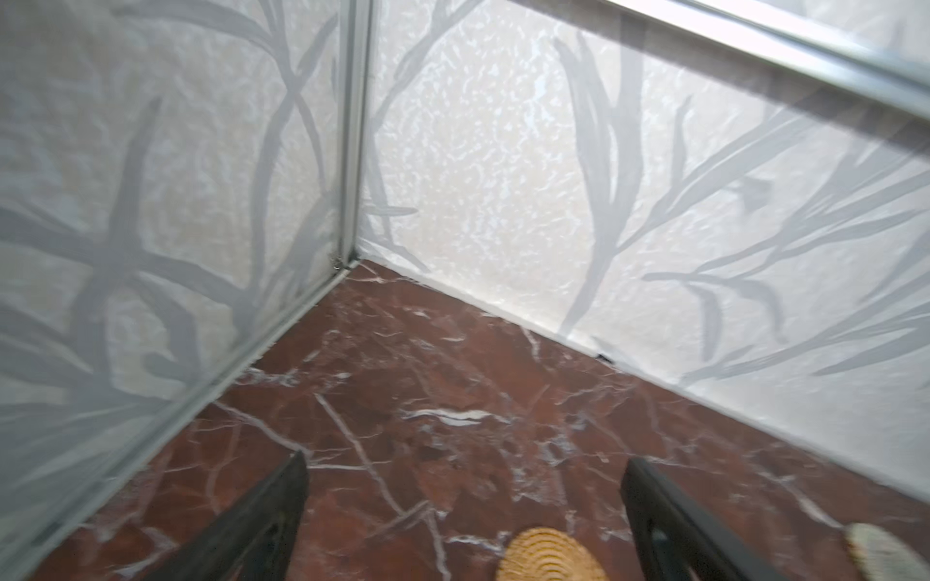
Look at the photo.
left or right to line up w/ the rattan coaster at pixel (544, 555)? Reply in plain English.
Relative to the end effector, the rattan coaster at pixel (544, 555) falls on the right.
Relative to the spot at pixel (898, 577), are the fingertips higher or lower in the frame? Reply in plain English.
In the frame, the fingertips appear higher than the spot at pixel (898, 577).
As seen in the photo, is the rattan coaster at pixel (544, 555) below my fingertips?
Yes.
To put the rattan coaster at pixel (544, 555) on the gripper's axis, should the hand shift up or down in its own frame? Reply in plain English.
To aim directly at the rattan coaster at pixel (544, 555), the end effector must shift, in its own frame, down.
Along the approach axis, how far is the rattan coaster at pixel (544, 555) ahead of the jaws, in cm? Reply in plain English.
Projected onto the approach axis, the distance from the fingertips to the rattan coaster at pixel (544, 555) comes to 9 centimeters.
